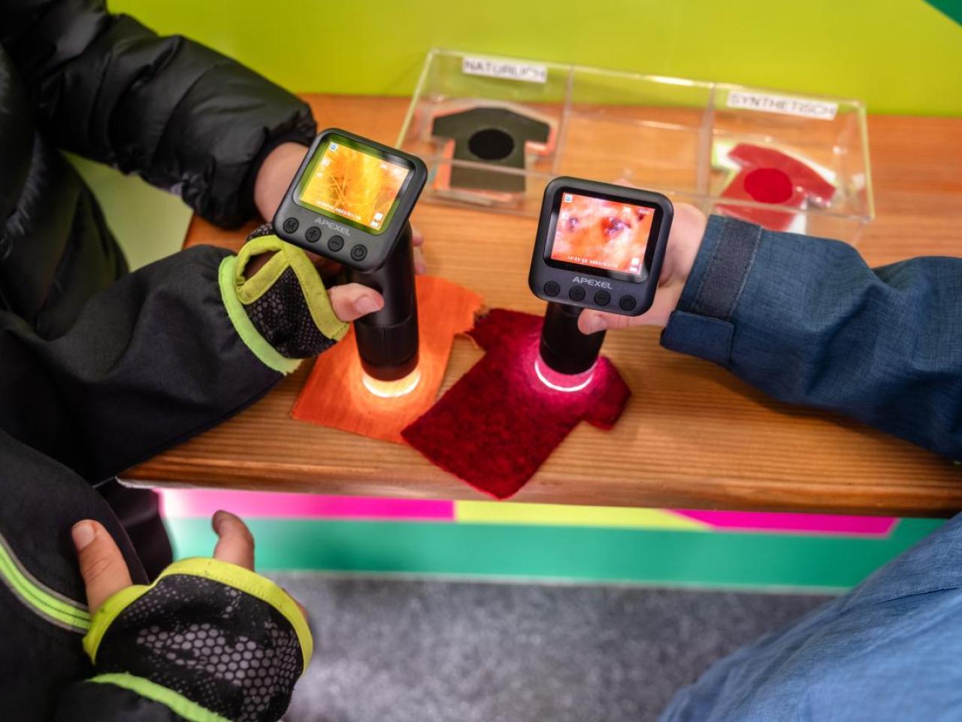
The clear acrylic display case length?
Based on the photo, the length of the clear acrylic display case is estimated at 33.3 cm.
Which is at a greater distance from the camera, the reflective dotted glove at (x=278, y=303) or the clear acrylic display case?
When the reflective dotted glove at (x=278, y=303) and the clear acrylic display case are compared by camera distance, the farther is the clear acrylic display case.
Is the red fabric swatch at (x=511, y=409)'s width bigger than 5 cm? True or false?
true
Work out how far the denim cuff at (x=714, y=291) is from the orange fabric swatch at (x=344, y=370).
The orange fabric swatch at (x=344, y=370) lies at a distance from the denim cuff at (x=714, y=291) of about 21.5 cm.
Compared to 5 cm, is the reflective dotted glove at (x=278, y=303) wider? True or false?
true
